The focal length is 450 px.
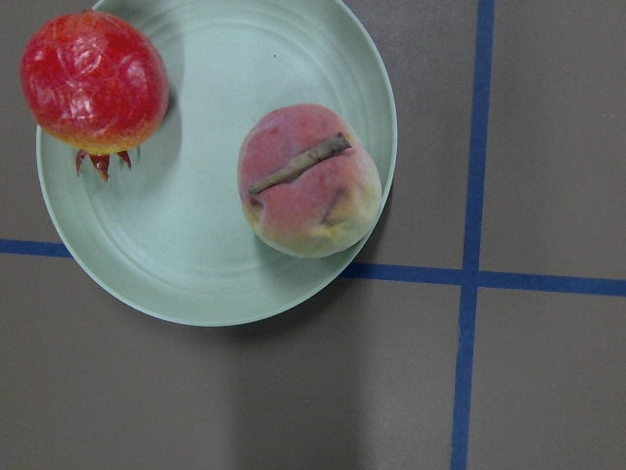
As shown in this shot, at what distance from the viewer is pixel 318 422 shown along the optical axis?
29.7 centimetres

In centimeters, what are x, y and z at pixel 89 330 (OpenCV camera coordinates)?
(-15.7, 6.8, 31.7)

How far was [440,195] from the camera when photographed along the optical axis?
0.940 feet

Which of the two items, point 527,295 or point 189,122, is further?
point 189,122

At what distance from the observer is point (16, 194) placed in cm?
32.4

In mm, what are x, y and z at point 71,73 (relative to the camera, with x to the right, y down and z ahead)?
(-126, -83, 235)

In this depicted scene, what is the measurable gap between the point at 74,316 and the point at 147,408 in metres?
0.083

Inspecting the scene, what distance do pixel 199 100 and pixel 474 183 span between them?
0.188 meters

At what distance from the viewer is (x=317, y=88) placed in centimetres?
29.1

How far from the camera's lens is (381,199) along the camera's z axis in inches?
10.24

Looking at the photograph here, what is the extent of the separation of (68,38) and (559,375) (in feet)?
1.120

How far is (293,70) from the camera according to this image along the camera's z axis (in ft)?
0.962

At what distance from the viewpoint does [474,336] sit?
0.933 feet

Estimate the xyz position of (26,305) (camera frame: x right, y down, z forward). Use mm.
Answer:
(-206, 51, 323)

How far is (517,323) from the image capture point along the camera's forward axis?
0.281 meters

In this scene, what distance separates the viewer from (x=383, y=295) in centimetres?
29.1

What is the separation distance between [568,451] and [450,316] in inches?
4.30

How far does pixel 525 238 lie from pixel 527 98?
8.7 cm

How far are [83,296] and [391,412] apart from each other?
8.89 inches

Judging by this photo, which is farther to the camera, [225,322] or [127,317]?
[127,317]

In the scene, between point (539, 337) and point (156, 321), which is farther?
point (156, 321)
